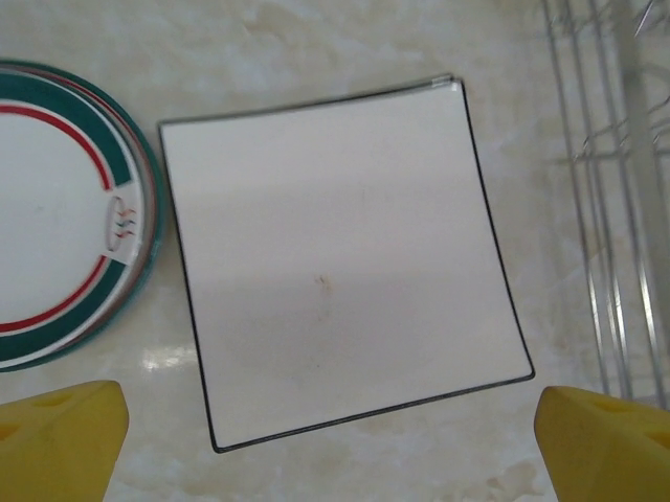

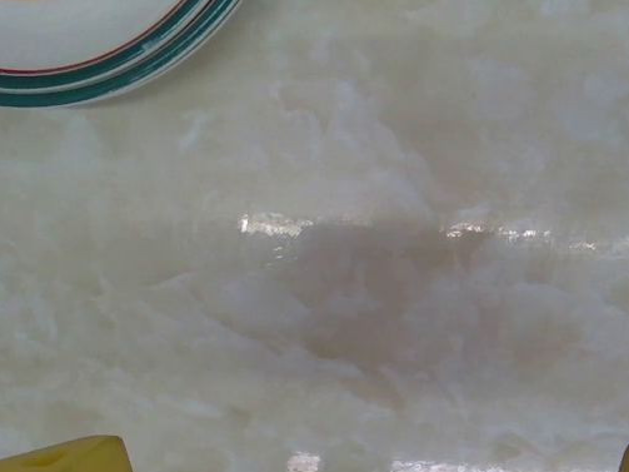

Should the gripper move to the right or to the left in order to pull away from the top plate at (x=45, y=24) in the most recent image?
right

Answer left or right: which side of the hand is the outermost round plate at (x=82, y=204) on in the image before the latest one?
left

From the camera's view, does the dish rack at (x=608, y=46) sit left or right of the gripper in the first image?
right

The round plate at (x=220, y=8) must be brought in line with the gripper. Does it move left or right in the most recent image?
right

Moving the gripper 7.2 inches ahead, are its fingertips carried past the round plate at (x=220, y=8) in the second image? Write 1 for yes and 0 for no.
1

